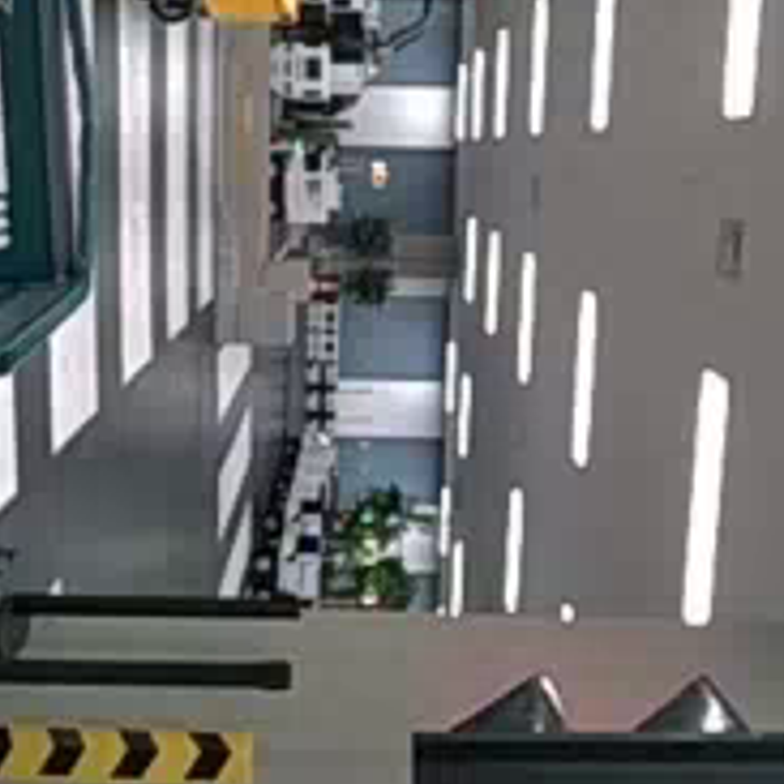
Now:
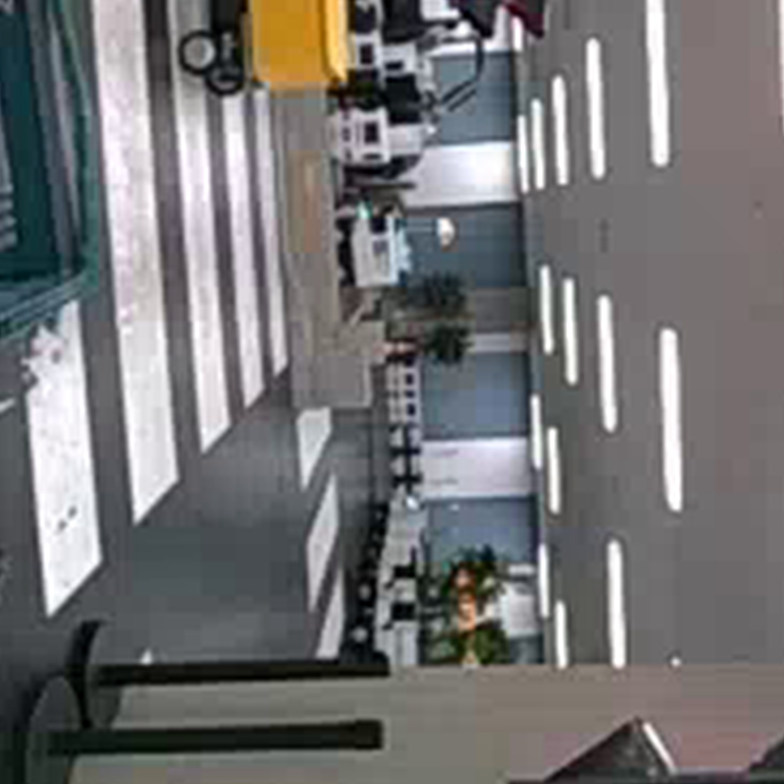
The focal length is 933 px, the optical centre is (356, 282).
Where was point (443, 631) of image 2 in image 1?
[345, 565]
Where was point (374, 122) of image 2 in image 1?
[317, 57]
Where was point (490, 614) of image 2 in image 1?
[391, 551]
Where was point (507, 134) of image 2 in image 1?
[447, 80]
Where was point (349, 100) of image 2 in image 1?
[292, 33]
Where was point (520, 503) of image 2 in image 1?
[429, 445]
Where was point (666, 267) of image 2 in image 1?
[593, 231]
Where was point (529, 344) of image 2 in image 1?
[450, 292]
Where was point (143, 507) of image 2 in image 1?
[62, 438]
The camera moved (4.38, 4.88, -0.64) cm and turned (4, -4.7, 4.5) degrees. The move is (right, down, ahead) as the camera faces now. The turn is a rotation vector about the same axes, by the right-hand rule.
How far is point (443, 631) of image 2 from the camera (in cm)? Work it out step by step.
Same point in image 1: (345, 565)
Lens distortion: small
Corrected for the turn = (345, 565) rotated by (-4, 4.7, -4.5) degrees = (448, 636)
Parallax in x = 448 − 443 = 5 px, too small to triangulate
Estimated depth ≈ 1047.9 cm
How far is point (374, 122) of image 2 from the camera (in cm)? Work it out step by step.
Same point in image 1: (317, 57)
Lens distortion: small
Corrected for the turn = (317, 57) rotated by (-4, 4.7, -4.5) degrees = (379, 126)
Parallax in x = 379 − 374 = 5 px, too small to triangulate
Estimated depth ≈ 914.1 cm
